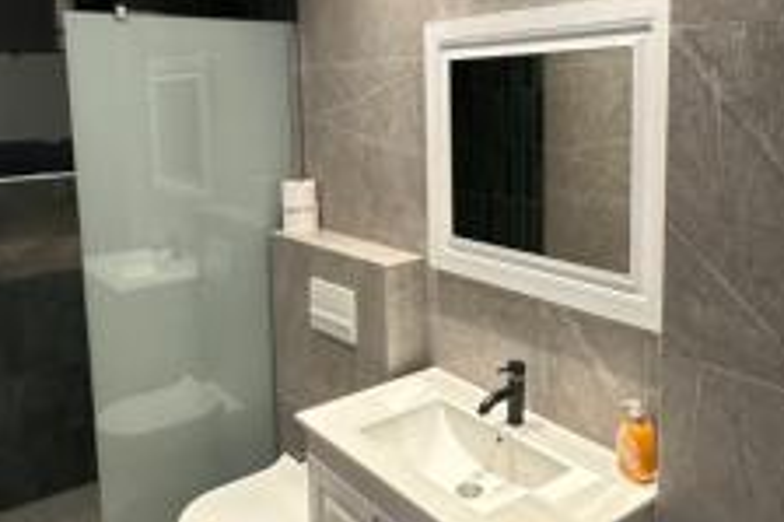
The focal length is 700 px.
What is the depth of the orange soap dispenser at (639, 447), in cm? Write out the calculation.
Edges: (636, 398), (636, 483)
Physical span ≈ 16.7 cm
Span in the image = 483 − 398 = 85 px
Depth = focal length × physical span ÷ span in the image = 700 × 16.7 ÷ 85 = 137.5 cm
